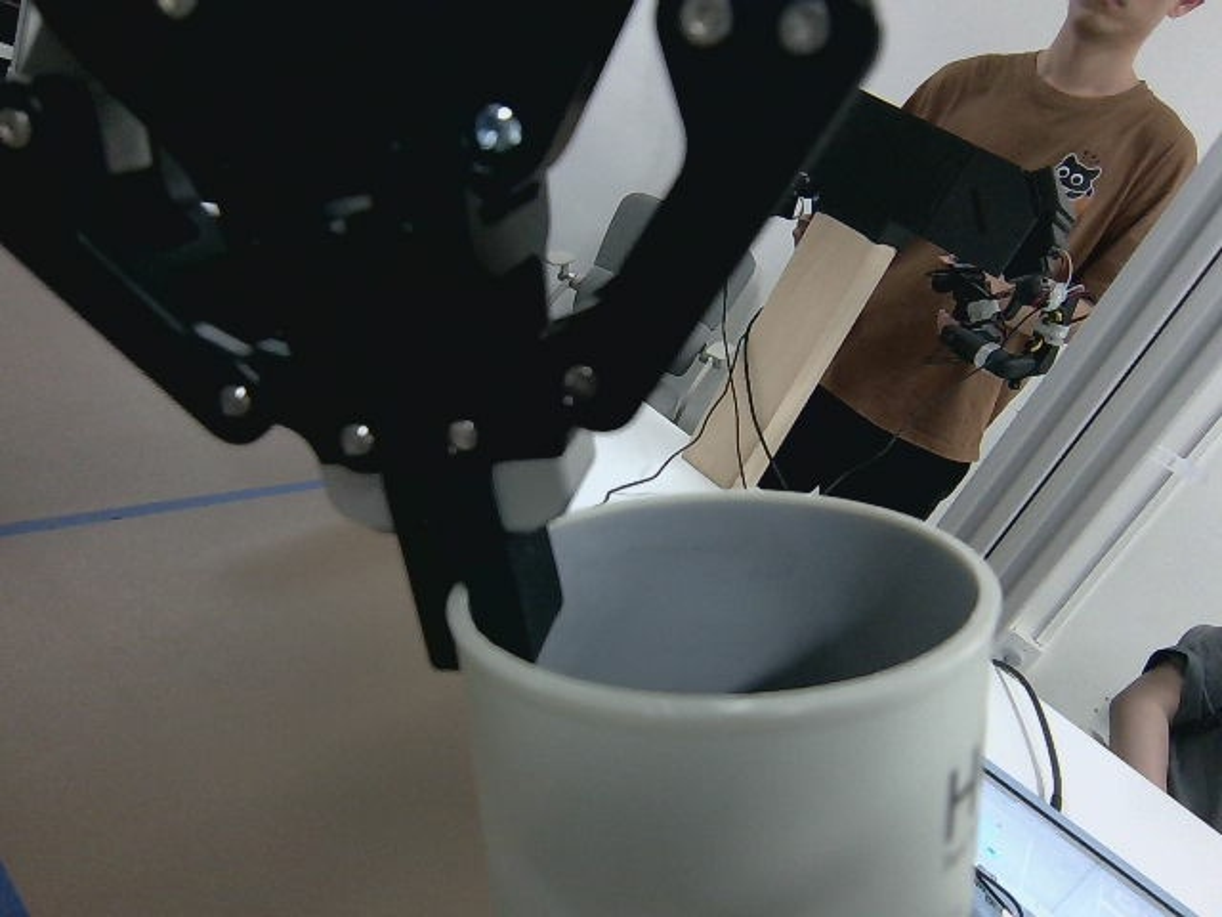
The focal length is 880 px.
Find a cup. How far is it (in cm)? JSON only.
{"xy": [739, 730], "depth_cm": 10.6}
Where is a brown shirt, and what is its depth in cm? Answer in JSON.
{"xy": [1121, 151], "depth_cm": 136.2}
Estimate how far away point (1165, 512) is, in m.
2.077
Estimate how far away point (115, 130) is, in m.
0.122
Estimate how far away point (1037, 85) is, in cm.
142.6
